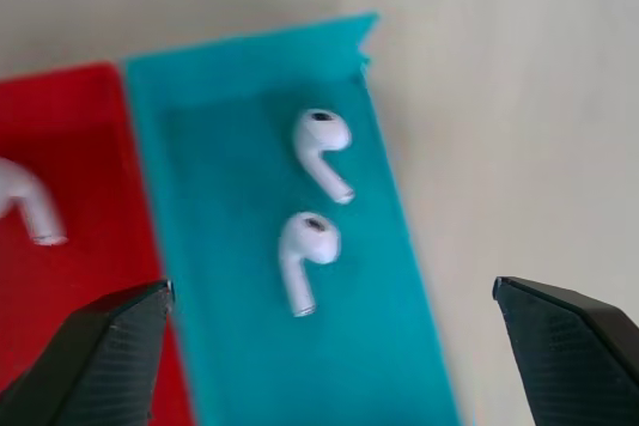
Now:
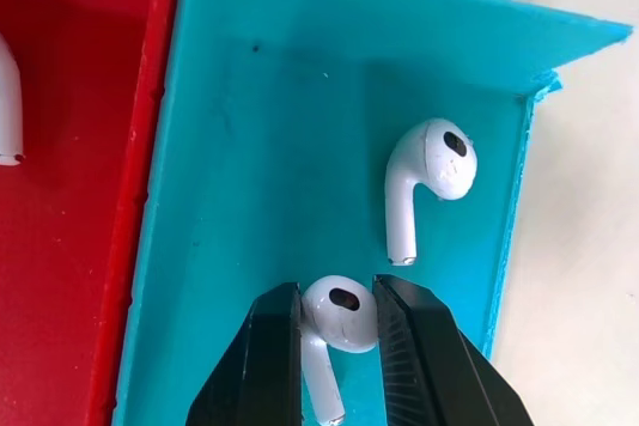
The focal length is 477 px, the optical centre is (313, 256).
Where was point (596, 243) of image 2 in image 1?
[447, 150]
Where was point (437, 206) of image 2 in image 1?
[333, 159]
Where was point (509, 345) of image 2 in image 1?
[421, 235]
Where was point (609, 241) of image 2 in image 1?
[455, 146]
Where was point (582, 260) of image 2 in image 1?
[442, 164]
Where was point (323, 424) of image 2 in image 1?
[300, 311]
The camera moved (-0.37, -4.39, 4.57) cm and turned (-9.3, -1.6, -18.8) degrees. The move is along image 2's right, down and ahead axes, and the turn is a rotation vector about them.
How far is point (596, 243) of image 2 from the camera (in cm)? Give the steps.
In image 1: (447, 150)
Lens distortion: small
Corrected for the turn = (447, 150) rotated by (9.3, 1.6, 18.8) degrees = (509, 120)
Shift in y = 120 − 243 = -123 px
Pixels from centre = 120 − 256 = -136 px
Depth = (focal length × move down − pixels from centre × move ahead) / shift = (477 × (-4.39) − (-136) × 4.57) / (-123) = (-2094.03 − (-621.52)) / (-123) = -1472.51 / (-123) = 12.0 cm
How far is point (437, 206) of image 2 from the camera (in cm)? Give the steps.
In image 1: (333, 159)
Lens distortion: small
Corrected for the turn = (333, 159) rotated by (9.3, 1.6, 18.8) degrees = (392, 91)
Shift in y = 91 − 206 = -115 px
Pixels from centre = 91 − 256 = -165 px
Depth = (focal length × move down − pixels from centre × move ahead) / shift = (477 × (-4.39) − (-165) × 4.57) / (-115) = (-2094.03 − (-754.05)) / (-115) = -1339.98 / (-115) = 11.7 cm
